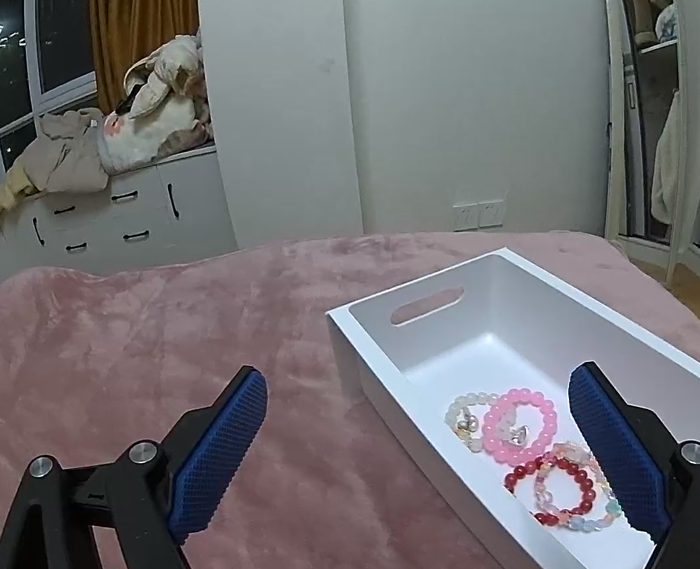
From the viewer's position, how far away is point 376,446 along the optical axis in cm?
31.4

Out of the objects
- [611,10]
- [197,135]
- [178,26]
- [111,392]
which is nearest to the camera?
[111,392]

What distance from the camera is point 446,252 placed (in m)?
0.551

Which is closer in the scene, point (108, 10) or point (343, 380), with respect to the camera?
point (343, 380)

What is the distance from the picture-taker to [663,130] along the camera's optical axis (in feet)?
4.609

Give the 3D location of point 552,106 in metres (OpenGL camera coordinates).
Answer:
(0.629, 0.564, -1.079)

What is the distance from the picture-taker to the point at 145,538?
0.056 m

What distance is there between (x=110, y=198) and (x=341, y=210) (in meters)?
1.001

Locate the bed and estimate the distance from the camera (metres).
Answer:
(99, 351), 0.452 metres

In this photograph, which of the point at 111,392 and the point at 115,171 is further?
the point at 115,171

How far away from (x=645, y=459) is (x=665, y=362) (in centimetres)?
21.6

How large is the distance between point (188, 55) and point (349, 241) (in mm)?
1021

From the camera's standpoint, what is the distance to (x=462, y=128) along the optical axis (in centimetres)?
112.5

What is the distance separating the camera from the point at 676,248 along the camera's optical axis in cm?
129.0

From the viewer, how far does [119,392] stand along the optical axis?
395 mm

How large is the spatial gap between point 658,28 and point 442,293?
2.025 m

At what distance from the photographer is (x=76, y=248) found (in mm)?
1505

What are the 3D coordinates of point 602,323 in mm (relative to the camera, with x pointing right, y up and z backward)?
(188, -32, -262)
